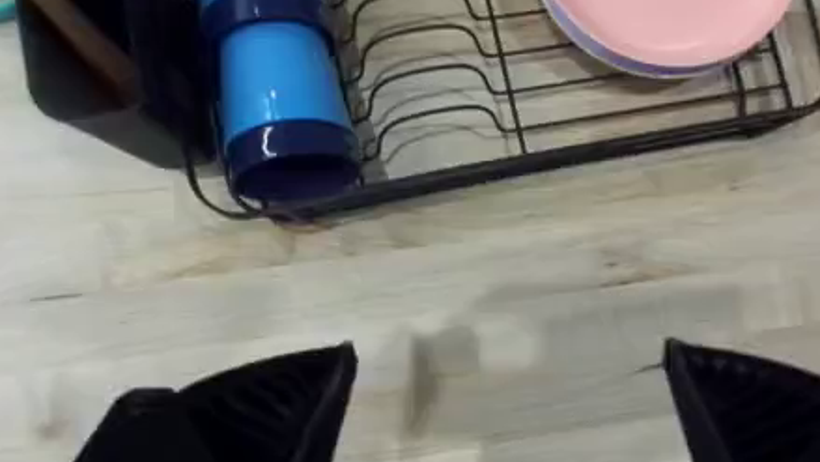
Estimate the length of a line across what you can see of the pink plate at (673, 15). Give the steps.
True size ≈ 13.7 cm
Edges: (565, 16), (781, 16)
Apparent size = 781 − 565 = 216 px
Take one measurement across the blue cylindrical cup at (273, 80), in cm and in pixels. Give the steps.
True size ≈ 6.4 cm
Edges: (220, 89), (335, 70)
Apparent size = √((335 − 220)² + (89 − 70)²) = 117 px
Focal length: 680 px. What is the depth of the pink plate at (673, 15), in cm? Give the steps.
Distance from the camera = focal length × true size / apparent size = 680 × 13.7 / 216 = 43.1 cm
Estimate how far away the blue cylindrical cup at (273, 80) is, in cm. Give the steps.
Distance from the camera = focal length × true size / apparent size = 680 × 6.4 / 117 = 37.2 cm
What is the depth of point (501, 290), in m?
0.460
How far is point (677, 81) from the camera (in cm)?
48.4
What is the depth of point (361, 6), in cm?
47.4
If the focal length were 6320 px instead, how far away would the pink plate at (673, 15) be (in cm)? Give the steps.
Distance from the camera = focal length × true size / apparent size = 6320 × 13.7 / 216 = 400.9 cm
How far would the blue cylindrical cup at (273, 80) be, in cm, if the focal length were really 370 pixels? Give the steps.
Distance from the camera = focal length × true size / apparent size = 370 × 6.4 / 117 = 20.2 cm
